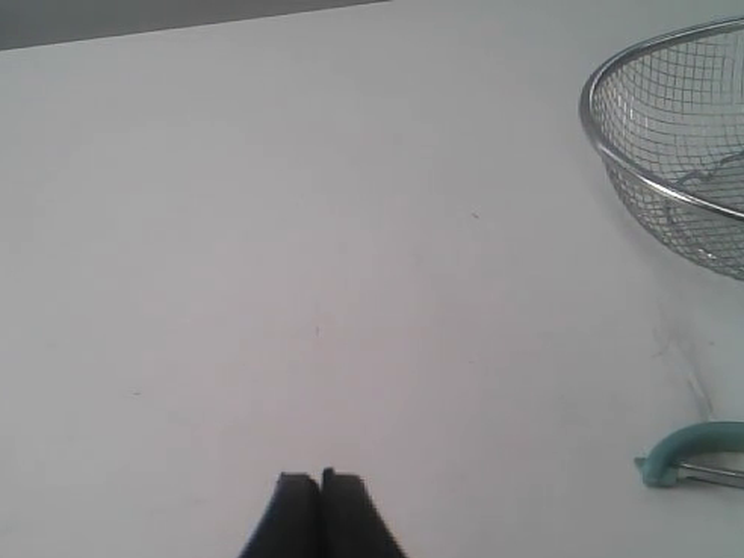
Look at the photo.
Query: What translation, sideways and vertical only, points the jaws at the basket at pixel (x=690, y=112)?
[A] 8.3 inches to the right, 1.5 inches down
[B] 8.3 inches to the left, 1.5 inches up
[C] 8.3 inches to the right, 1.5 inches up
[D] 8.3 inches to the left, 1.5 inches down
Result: C
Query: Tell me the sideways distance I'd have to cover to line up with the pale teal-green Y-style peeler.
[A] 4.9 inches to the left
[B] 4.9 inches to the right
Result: B
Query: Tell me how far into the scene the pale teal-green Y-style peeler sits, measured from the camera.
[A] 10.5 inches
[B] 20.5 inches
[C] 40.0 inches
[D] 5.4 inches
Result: A
